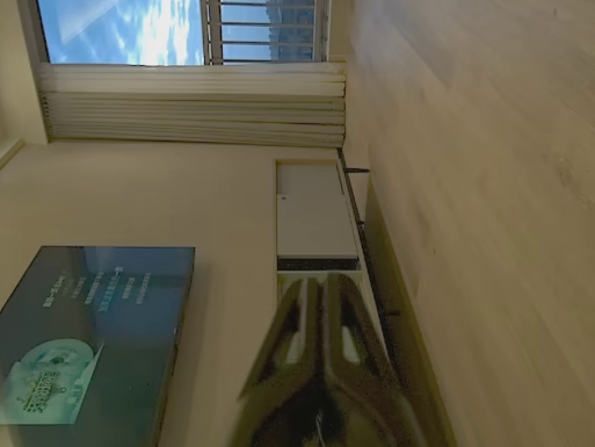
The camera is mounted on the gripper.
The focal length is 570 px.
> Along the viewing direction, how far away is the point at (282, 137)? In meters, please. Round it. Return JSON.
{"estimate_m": 4.1}
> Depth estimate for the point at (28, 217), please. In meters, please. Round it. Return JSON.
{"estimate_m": 3.3}
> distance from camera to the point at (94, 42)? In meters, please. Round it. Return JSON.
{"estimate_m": 4.4}
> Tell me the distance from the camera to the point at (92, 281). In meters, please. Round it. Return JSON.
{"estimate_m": 2.5}
